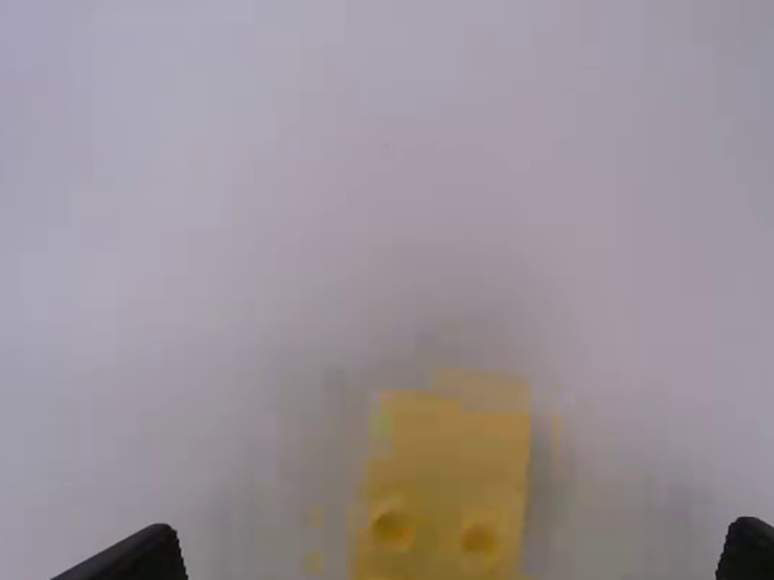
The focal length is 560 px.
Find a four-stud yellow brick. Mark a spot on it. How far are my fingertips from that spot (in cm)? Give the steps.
Where the fingertips would meet: at (453, 553), depth ≈ 9.5 cm
Four-stud yellow brick: at (445, 533), depth ≈ 10.9 cm
Forward = object depth − fingertip depth = 10.9 − 9.5 = 1.4 cm
Right of the fingertips ≈ -0.1 cm
Down from the fingertips ≈ 0.1 cm
Distance = √(forward² + right² + down²) = √(1.4² + (-0.1)² + 0.1²) = 1.4 cm
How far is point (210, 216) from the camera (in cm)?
13.1
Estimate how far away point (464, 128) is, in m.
0.127
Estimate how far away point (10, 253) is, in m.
0.133
